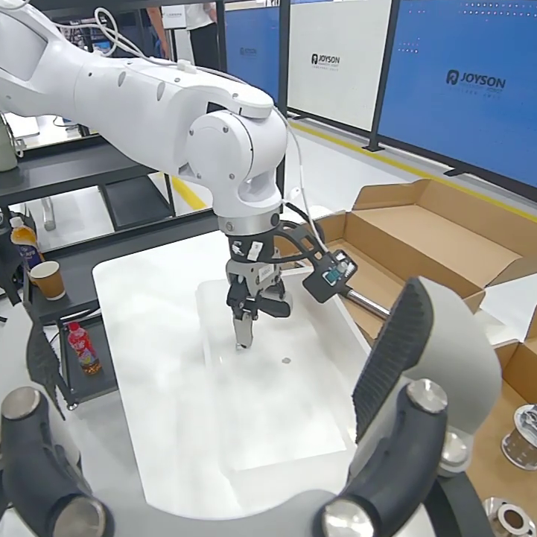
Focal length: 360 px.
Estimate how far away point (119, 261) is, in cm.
72.8
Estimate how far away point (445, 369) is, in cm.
7.7
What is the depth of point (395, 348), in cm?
8.9
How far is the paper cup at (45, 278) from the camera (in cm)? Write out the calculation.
True size ≈ 11.9 cm
Opposite edges: (41, 263), (52, 300)
Size in pixels = √((52 - 41)² + (300 - 263)²) = 39 px
Distance = focal length × true size / size in pixels = 360 × 11.9 / 39 = 109.8 cm
